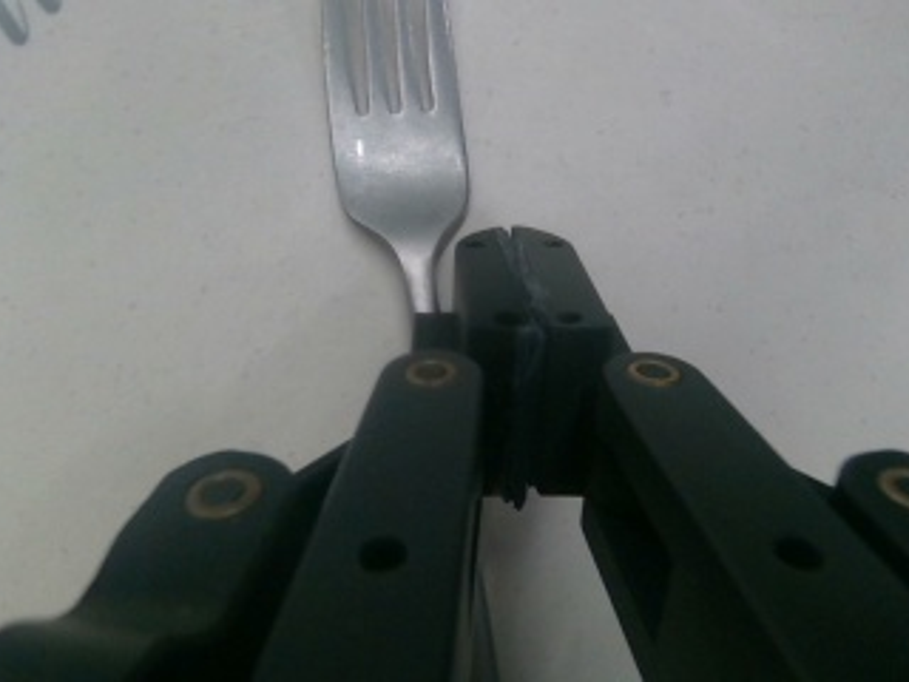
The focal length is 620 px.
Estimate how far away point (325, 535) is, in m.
0.056
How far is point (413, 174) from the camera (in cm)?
11.3
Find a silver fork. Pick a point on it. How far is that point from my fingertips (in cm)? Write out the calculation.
Where the fingertips would meet: at (493, 314), depth ≈ 10.8 cm
Silver fork: at (387, 44), depth ≈ 11.5 cm
Ahead = object depth − fingertip depth = 11.5 − 10.8 = 0.7 cm
Right of the fingertips ≈ -1.9 cm
Down from the fingertips ≈ -5.1 cm
Straight-line distance = √(ahead² + right² + down²) = √(0.7² + (-1.9)² + (-5.1)²) = 5.5 cm
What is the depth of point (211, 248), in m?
0.106
